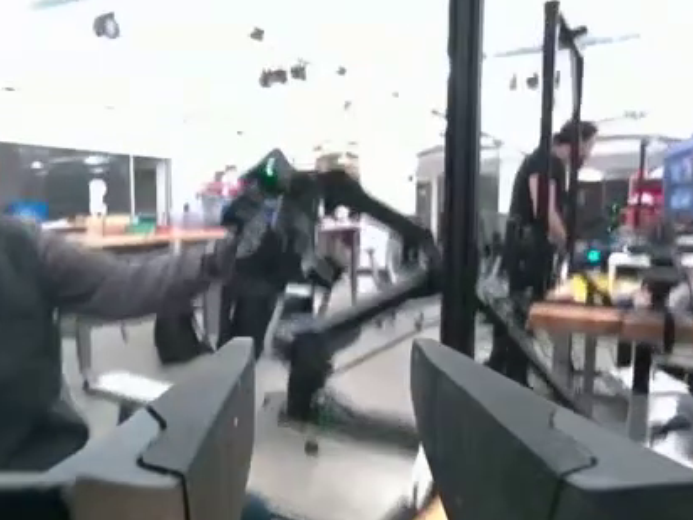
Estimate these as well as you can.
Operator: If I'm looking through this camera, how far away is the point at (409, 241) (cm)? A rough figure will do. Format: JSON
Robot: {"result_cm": 91}
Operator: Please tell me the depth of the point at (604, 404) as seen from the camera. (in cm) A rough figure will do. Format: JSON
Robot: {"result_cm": 276}
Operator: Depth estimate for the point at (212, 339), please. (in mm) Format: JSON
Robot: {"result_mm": 4058}
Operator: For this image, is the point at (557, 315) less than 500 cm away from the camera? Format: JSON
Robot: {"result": true}
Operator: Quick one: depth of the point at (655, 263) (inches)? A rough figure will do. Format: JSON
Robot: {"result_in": 72}
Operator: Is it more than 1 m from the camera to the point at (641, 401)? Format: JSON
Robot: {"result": true}
